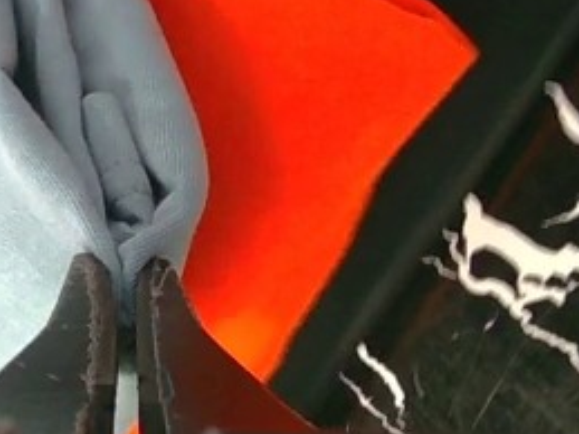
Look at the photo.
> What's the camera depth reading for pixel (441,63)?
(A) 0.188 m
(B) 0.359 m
A
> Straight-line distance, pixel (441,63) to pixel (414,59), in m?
0.006 m
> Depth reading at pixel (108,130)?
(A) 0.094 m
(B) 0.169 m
B
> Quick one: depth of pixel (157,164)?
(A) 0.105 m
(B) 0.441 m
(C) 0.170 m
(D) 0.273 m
C
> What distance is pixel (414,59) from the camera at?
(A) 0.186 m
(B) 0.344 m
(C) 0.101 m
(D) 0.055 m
A
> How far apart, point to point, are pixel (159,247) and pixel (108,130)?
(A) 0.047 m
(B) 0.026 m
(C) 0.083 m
B
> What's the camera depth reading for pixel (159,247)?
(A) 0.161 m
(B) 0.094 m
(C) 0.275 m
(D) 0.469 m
A
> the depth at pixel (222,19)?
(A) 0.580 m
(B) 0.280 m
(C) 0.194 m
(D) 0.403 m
C
